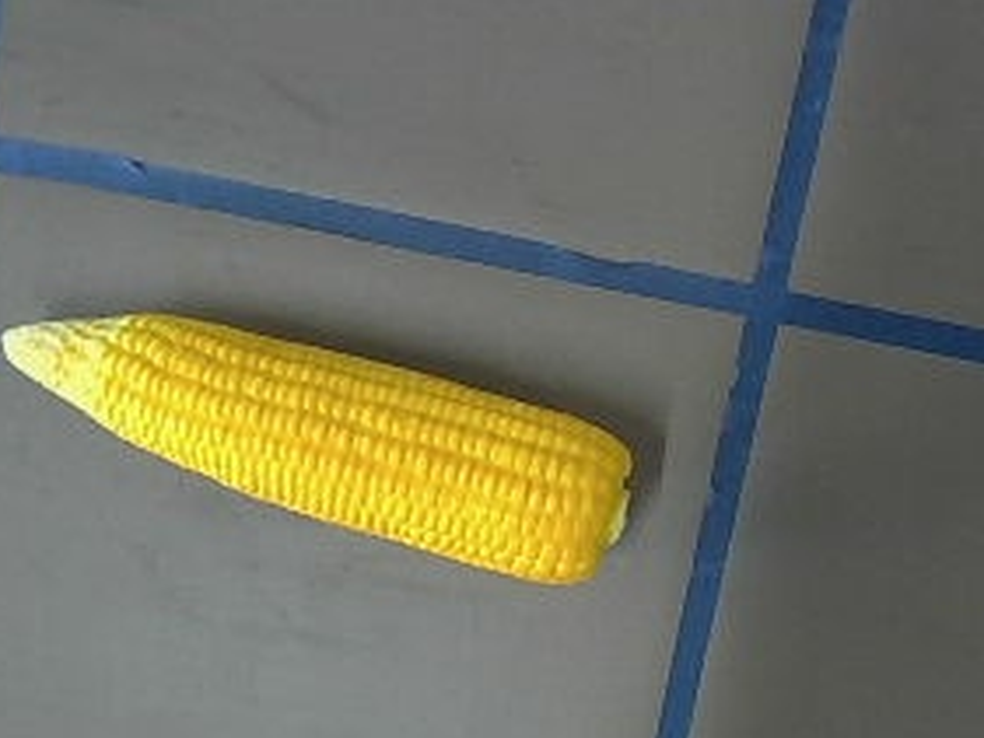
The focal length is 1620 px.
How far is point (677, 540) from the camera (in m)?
0.49
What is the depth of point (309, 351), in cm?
46.1
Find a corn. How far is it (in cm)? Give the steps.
Pixel: (411, 459)
Edges: (6, 342), (622, 518)
Size in the image = √((622 − 6)² + (518 − 342)²) = 641 px
Physical size ≈ 18.5 cm
Distance from the camera = focal length × physical size ÷ size in the image = 1620 × 18.5 ÷ 641 = 46.8 cm
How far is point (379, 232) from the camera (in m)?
0.48
